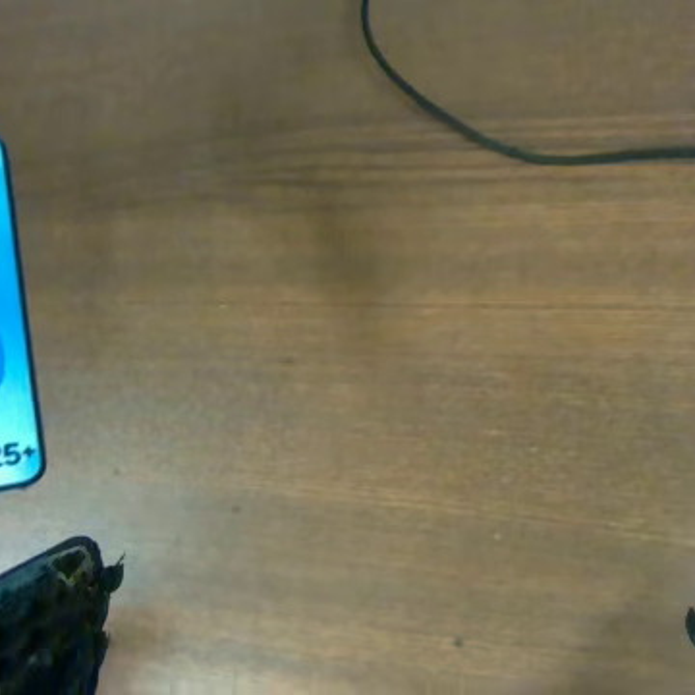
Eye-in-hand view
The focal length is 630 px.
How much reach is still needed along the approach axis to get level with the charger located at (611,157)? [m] 0.268m
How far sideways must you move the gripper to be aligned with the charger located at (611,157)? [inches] right 4.0in
